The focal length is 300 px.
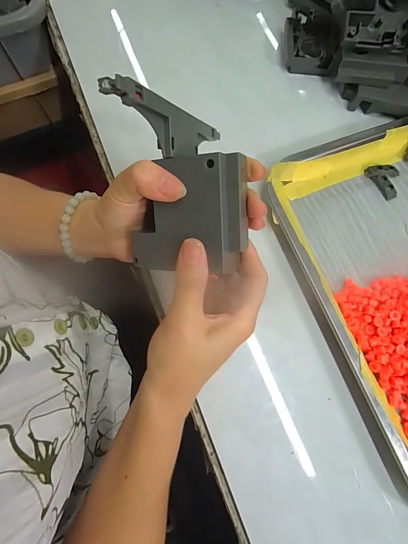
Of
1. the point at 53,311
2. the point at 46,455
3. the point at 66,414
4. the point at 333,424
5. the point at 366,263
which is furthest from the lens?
the point at 366,263

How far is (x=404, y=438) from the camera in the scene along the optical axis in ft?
0.841

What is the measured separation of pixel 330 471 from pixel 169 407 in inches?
6.51

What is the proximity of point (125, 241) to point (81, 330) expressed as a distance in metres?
0.092

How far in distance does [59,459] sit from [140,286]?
292 millimetres

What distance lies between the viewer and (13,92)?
0.414 meters

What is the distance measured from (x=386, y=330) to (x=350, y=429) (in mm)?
94

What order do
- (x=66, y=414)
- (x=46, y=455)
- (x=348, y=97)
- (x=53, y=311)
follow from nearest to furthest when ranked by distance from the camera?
1. (x=46, y=455)
2. (x=66, y=414)
3. (x=53, y=311)
4. (x=348, y=97)

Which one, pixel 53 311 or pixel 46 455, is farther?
pixel 53 311

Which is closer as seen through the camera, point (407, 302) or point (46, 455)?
point (46, 455)

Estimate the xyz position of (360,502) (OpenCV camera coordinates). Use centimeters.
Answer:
(13.2, 19.4, 25.6)

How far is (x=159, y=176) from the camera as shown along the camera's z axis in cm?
17.7

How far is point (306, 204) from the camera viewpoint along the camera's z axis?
0.315 m

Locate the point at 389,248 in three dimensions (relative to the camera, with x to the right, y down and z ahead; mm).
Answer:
(192, -25, 309)

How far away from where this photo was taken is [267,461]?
0.259 meters

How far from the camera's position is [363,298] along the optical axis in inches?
11.36

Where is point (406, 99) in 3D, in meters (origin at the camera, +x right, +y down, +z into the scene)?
(0.229, -0.195, 0.333)

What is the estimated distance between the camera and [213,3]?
385 mm

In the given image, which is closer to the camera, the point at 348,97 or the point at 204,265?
the point at 204,265

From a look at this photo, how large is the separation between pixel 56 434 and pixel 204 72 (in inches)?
16.09

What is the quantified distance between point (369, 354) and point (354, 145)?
218 mm

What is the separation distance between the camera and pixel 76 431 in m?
0.216

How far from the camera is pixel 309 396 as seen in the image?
277 mm
